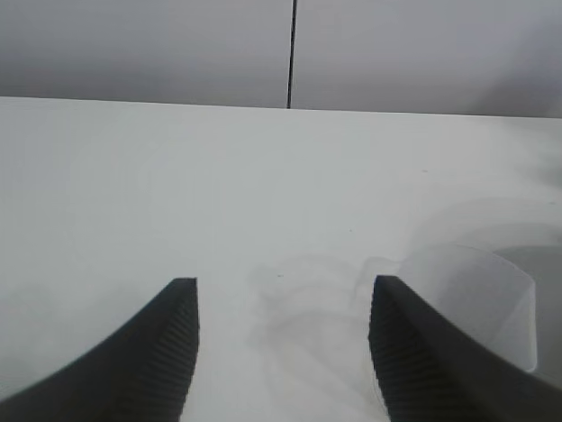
nearer item, the point at (386, 13) vs the point at (434, 272): point at (434, 272)
further back: the point at (294, 365) or the point at (363, 260): point at (363, 260)
the point at (485, 84) depth value (cm): 55
